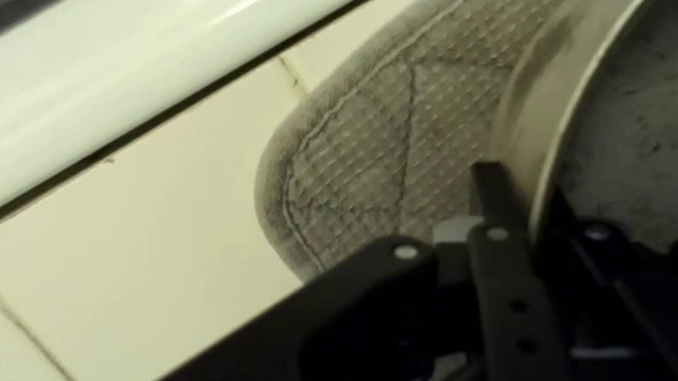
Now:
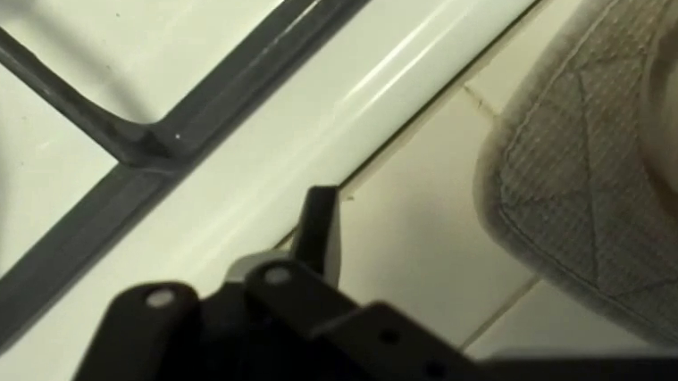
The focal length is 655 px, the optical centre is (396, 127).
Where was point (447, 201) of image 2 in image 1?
[229, 185]
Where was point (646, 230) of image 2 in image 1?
hidden
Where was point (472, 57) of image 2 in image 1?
[299, 25]
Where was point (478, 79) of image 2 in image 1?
[298, 55]
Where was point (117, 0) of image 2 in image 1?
out of view
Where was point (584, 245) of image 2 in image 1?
hidden
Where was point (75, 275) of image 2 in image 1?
out of view
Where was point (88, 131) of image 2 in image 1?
out of view
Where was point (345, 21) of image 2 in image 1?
out of view
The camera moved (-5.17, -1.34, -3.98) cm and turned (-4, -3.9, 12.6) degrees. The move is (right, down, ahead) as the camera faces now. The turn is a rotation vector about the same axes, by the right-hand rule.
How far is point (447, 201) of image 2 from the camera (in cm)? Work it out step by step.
Match in image 1: (229, 185)
Lens distortion: small
Without the rotation = (229, 185) rotated by (4, 3.9, -12.6) degrees = (287, 168)
Parallax in x = 287 − 447 = -160 px
Pixels from centre = 287 − 396 = -109 px
Depth = (focal length × move right − pixels from centre × move ahead) ÷ parallax = (655 × (-5.17) − (-109) × (-3.98)) ÷ (-160) = (-3386.35 − 433.82) ÷ (-160) = -3820.17 ÷ (-160) = 23.9 cm
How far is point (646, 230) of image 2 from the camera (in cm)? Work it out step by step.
Match in image 1: hidden, so can't triangulate
Depth by eye ≈ 25.4 cm
